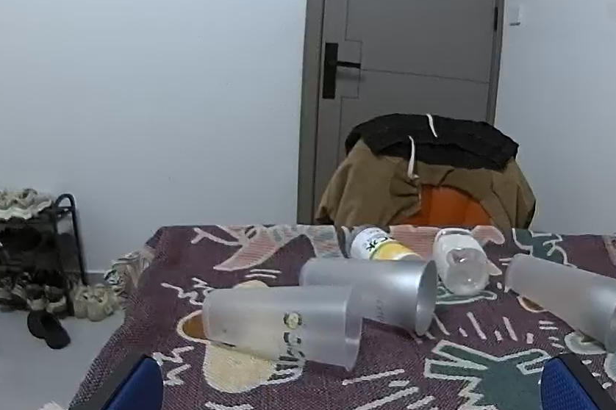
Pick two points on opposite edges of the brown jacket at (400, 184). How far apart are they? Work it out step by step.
Physical span ≈ 58.1 cm
Edges: (329, 182), (530, 188)
Span in pixels = √((530 - 329)² + (188 - 182)²) = 201 px
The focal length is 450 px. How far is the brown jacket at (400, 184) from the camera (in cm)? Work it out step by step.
Distance = focal length × physical span / span in pixels = 450 × 58.1 / 201 = 130.1 cm
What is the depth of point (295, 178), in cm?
191.6
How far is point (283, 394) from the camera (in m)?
0.383
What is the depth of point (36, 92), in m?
1.546
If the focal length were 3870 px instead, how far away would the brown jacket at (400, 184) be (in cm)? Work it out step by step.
Distance = focal length × physical span / span in pixels = 3870 × 58.1 / 201 = 1118.6 cm
